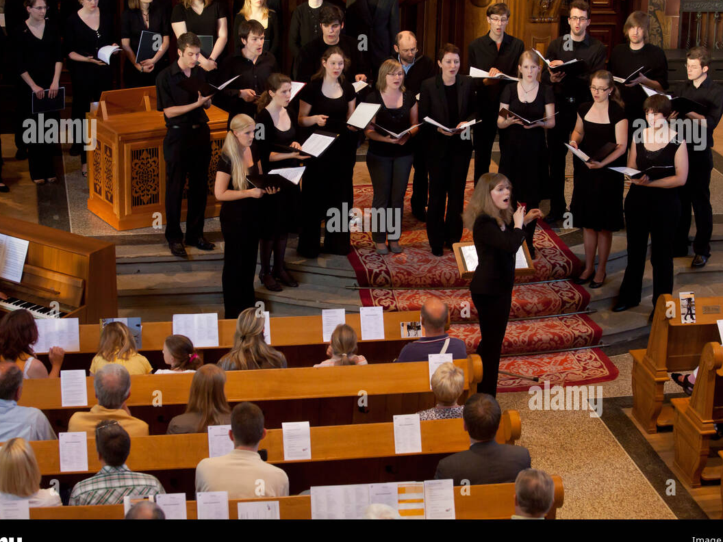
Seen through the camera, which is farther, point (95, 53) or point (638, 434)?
point (95, 53)

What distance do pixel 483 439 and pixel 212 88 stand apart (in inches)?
145

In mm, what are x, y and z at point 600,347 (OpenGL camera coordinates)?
(1562, -503, -7678)

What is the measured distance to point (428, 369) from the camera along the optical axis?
5.72 meters

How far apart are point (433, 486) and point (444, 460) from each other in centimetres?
38

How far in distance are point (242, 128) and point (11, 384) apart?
2334mm

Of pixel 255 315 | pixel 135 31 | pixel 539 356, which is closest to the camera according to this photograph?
pixel 255 315

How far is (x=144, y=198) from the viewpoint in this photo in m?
8.45

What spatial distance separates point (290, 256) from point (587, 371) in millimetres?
2196

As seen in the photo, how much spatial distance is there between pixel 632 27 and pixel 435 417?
13.5ft

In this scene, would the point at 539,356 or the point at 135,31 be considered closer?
the point at 539,356

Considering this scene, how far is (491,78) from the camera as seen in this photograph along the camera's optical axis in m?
8.03

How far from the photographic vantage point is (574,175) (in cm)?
813

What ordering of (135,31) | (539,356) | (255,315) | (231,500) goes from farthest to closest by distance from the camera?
(135,31), (539,356), (255,315), (231,500)

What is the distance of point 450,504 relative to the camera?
14.9 feet

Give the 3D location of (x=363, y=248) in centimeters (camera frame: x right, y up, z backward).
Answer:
(1, 16, -826)

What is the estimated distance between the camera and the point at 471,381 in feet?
18.6

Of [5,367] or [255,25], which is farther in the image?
[255,25]

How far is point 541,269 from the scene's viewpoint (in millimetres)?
8022

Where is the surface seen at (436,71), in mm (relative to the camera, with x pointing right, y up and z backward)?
(669, 1781, -10465)

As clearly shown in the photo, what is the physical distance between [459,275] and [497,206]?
5.84 feet

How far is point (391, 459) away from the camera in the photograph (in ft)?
17.2

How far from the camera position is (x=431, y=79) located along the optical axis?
7735 millimetres
